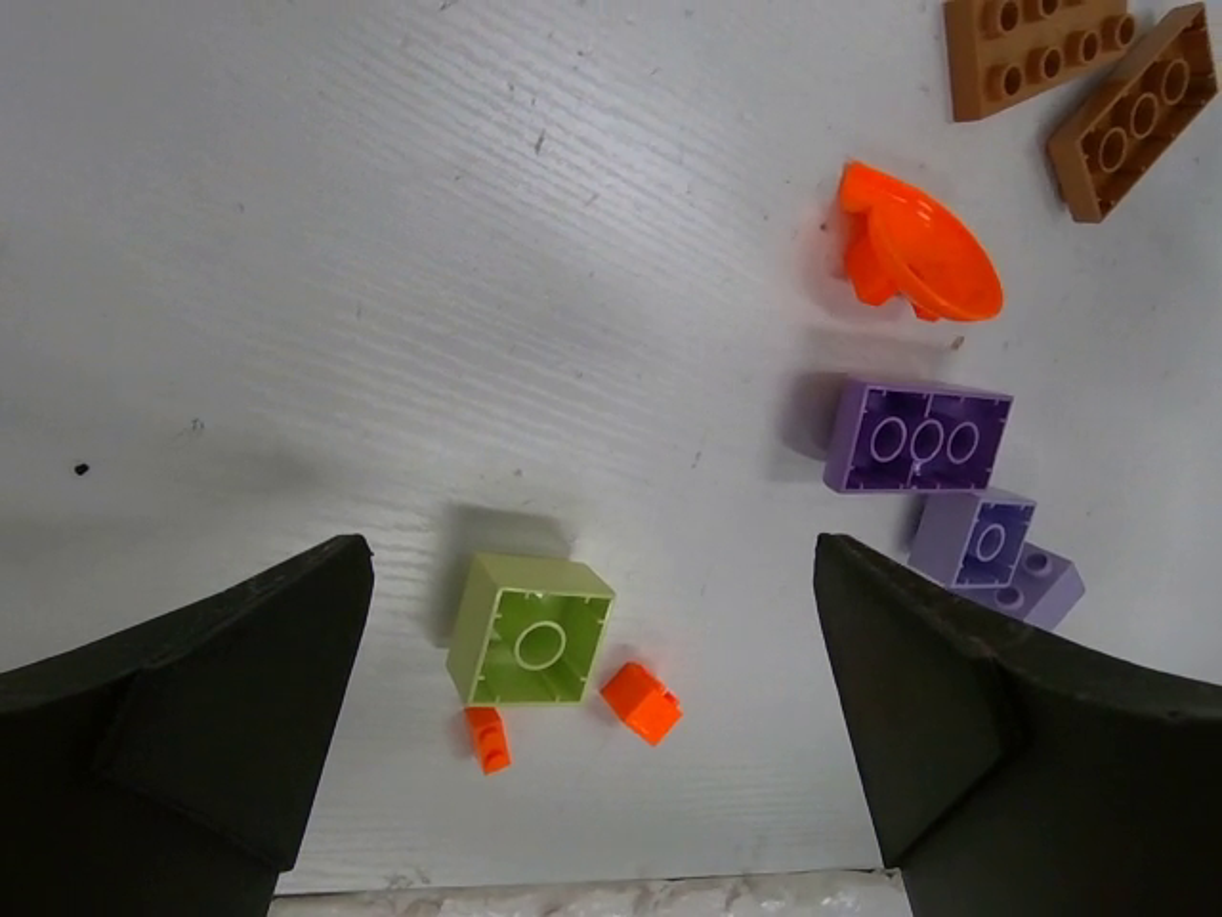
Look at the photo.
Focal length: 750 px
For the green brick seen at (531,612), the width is 35 millimetres.
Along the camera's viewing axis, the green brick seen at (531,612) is 178 millimetres out.
